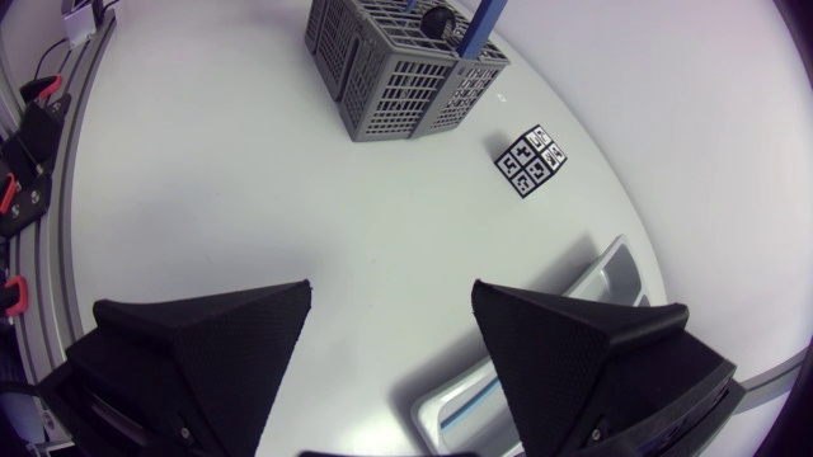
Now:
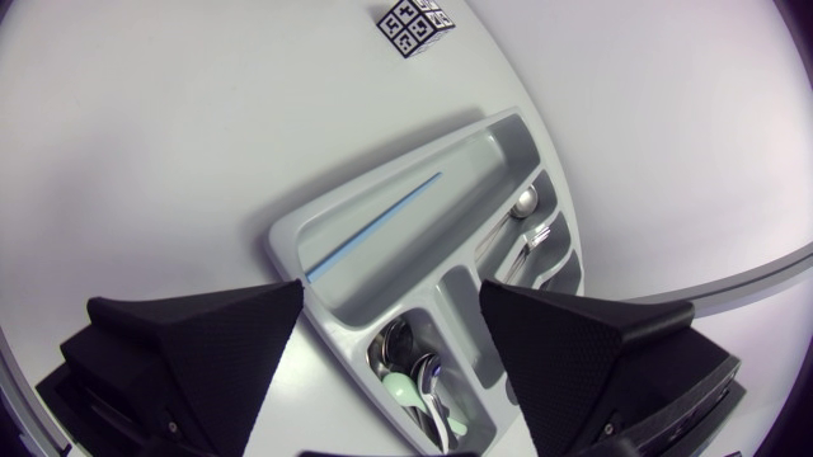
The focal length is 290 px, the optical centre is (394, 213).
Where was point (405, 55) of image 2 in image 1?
[523, 195]
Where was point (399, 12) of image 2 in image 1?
[516, 152]
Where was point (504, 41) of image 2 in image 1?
[603, 140]
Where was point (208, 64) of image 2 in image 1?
[345, 232]
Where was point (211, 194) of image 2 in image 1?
[360, 367]
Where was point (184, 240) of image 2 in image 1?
[335, 404]
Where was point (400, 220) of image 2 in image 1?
hidden
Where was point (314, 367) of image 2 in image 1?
out of view
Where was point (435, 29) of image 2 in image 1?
[551, 172]
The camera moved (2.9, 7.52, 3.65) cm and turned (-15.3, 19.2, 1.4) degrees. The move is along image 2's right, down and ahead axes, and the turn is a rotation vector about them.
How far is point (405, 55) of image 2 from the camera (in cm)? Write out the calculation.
Match in image 1: (523, 195)
Lens distortion: too large to triangulate
Estimated depth ≈ 31.4 cm
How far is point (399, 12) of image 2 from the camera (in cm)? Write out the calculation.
Match in image 1: (516, 152)
Lens distortion: too large to triangulate
Estimated depth ≈ 27.8 cm
